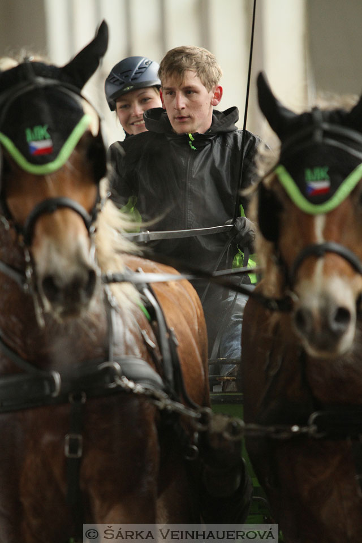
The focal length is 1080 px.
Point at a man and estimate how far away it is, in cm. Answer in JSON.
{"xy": [192, 182], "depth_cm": 382.6}
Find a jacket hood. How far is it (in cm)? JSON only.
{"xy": [216, 124], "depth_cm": 387.9}
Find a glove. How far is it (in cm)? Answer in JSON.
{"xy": [243, 232], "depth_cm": 372.5}
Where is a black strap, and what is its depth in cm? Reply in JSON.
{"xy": [175, 233], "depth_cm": 370.6}
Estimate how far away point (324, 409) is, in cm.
274.1
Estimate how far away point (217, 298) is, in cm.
384.8
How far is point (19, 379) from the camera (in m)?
2.730
